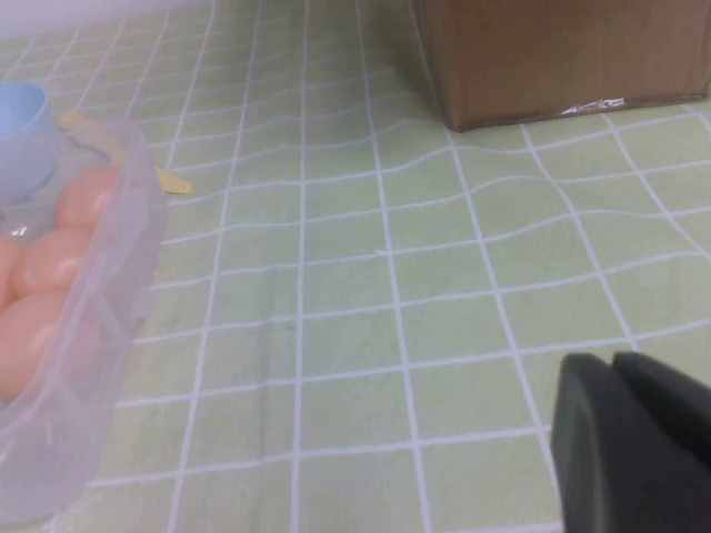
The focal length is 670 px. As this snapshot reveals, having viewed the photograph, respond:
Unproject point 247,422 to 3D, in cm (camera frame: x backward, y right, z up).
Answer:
(-30.0, -4.4, -6.6)

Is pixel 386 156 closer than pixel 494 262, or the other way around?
pixel 494 262

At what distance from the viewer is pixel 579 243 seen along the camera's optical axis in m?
0.351

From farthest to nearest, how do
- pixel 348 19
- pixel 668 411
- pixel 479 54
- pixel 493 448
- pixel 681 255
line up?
pixel 348 19 > pixel 479 54 > pixel 681 255 > pixel 493 448 > pixel 668 411

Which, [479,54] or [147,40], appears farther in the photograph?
[147,40]

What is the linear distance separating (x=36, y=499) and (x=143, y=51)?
1.636 ft

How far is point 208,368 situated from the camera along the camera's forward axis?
12.93 inches

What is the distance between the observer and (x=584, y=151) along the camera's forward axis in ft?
1.351

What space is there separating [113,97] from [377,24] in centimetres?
24.0

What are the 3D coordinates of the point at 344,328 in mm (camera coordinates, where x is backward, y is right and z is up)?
(-333, -1, -27)

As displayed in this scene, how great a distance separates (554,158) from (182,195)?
0.239 meters

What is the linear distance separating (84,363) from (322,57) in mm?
380

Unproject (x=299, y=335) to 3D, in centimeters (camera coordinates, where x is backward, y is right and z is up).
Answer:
(-33.4, -2.4, -3.1)

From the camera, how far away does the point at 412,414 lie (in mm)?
288

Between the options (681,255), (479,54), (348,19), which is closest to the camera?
(681,255)

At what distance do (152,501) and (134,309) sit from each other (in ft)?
0.353

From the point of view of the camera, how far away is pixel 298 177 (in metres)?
0.442

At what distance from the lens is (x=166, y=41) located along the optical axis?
2.185 ft

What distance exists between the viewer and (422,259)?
362 mm

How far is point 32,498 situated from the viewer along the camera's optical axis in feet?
0.873

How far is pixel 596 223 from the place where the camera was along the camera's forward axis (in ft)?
1.181

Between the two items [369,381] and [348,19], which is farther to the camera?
[348,19]

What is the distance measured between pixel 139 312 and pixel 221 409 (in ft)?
0.269
